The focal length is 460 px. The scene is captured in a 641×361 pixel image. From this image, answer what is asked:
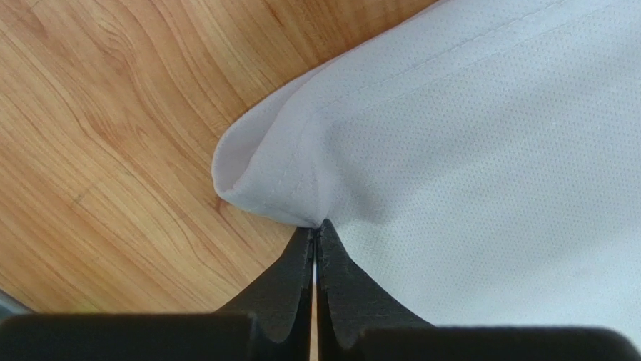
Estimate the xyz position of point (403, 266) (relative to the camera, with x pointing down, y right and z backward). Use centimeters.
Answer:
(3.0, 2.9, -16.2)

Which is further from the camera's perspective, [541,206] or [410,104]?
[541,206]

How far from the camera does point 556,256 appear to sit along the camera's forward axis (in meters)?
0.165

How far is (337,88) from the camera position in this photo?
0.122 metres

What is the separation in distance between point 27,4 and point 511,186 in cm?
14.1

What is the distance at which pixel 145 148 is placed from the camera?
0.433ft

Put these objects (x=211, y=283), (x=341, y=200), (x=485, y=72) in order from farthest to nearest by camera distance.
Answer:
(x=211, y=283) > (x=341, y=200) > (x=485, y=72)

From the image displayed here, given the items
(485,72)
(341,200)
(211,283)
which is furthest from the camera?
(211,283)

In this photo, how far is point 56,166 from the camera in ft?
0.438

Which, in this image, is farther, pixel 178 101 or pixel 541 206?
pixel 541 206

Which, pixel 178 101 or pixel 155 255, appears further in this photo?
pixel 155 255

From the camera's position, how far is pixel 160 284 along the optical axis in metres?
0.164

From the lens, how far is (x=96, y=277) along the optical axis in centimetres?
16.0

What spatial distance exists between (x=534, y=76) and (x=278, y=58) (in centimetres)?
6.8

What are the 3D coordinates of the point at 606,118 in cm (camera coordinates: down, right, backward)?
(-1.8, 8.2, -13.3)

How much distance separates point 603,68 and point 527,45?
0.024 m

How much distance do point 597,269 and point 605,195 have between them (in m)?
0.036

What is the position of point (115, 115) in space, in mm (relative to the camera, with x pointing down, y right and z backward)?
(-18, -56, -126)

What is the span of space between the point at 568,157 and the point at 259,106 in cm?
9.4

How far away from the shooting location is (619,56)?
12.1 cm

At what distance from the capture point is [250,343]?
33 millimetres

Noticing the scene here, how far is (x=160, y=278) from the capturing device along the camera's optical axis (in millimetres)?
162
